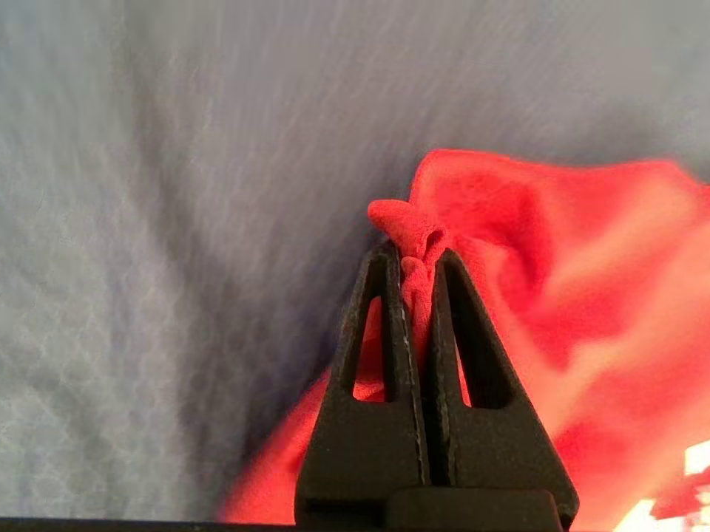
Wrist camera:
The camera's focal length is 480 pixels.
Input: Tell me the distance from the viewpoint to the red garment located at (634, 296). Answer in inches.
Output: 5.7
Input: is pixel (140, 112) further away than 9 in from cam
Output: no
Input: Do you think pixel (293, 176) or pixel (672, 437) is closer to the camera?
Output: pixel (293, 176)
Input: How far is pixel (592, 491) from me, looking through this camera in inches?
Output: 6.2
